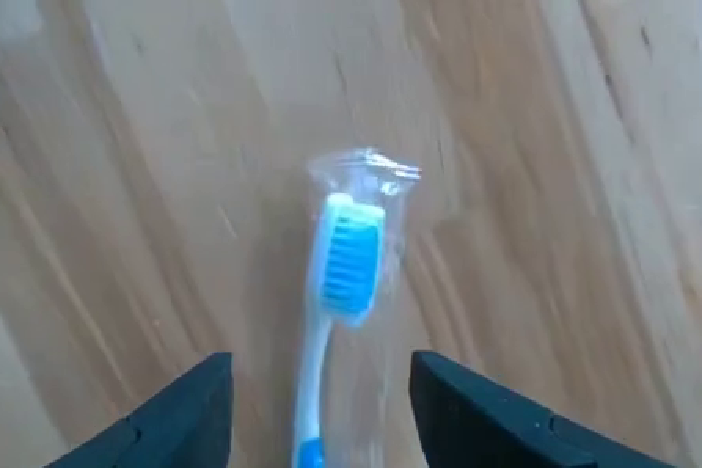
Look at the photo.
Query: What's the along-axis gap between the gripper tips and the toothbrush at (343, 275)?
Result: 2.5 centimetres
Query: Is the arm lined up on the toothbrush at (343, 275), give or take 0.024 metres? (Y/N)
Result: Y
